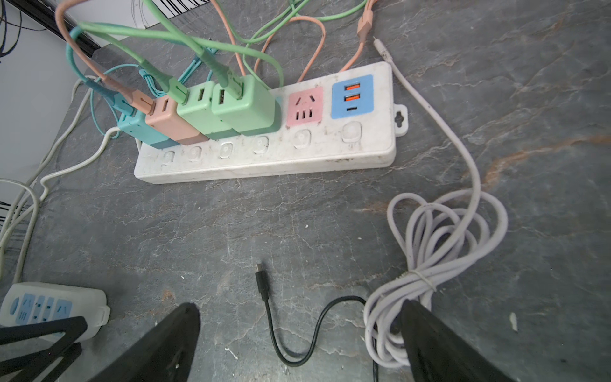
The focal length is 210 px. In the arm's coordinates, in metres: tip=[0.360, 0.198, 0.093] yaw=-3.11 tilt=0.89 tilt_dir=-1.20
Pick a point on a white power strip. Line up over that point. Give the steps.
White power strip: at (264, 145)
Going straight down, the gripper lands at: (340, 297)
Offset right in the image: about -0.055 m
Offset up in the image: about 0.119 m
Image right, in the arm's axes = (cos(yaw), sin(yaw)) = (cos(-3.11), sin(-3.11)) = (-1.000, -0.032)
Image up, in the arm's axes = (-sin(yaw), cos(yaw)) = (0.032, -1.000)
Move = offset right * image right + offset up * image up = -0.055 * (-1.000, -0.032) + 0.119 * (0.032, -1.000) = (0.059, -0.117) m
Goal = tip + move = (0.360, 0.198) + (0.059, -0.117) = (0.419, 0.081) m
Distance to move = sqrt(0.059^2 + (-0.117)^2) = 0.131 m
Lined up before moving (within 0.02 m)? 0.131 >= 0.02, so no
